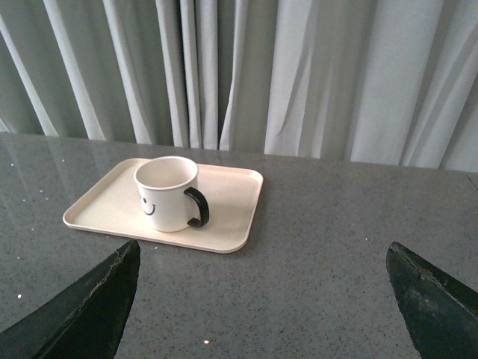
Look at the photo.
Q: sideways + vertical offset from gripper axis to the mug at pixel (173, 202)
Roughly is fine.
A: Move the gripper 10 cm left and 16 cm down.
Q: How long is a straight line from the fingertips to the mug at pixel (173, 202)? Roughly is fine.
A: The gap is 33 cm.
